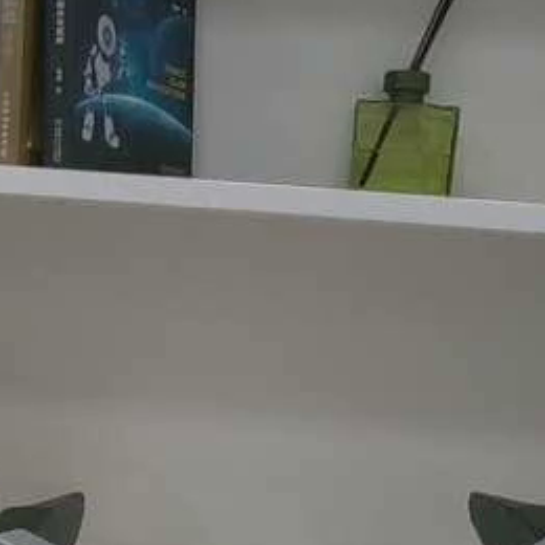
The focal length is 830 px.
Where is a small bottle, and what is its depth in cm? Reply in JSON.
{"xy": [403, 135], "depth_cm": 70.5}
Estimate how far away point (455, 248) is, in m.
0.726
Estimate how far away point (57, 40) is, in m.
0.567
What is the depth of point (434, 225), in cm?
49.2
